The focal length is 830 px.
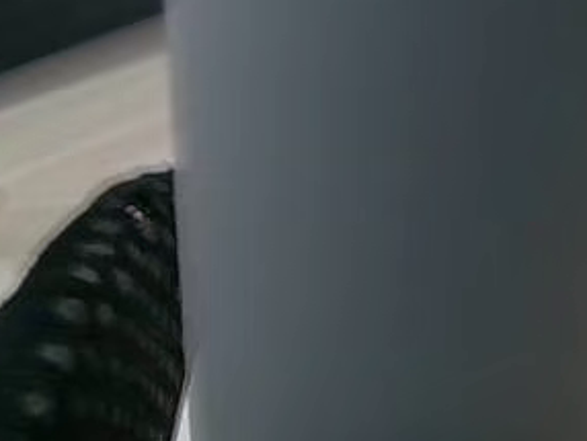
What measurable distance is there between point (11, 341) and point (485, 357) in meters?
0.04

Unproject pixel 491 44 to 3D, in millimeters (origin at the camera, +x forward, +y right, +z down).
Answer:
(53, 13, -11)

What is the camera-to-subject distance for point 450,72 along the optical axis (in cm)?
5.4

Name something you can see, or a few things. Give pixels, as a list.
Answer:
- leg (520, 169)

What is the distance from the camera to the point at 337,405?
0.201 feet

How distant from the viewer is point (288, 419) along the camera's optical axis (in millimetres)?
65

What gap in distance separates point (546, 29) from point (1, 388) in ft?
0.15

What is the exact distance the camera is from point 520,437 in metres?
0.06

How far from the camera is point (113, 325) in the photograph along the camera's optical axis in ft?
0.23

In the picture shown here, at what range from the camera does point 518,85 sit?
0.176 feet

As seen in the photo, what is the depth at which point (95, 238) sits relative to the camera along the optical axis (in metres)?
0.07

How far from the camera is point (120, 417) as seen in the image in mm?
68

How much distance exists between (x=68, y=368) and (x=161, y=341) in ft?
0.04

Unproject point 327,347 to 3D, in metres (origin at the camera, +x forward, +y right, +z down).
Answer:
(0.060, 0.002, 0.009)
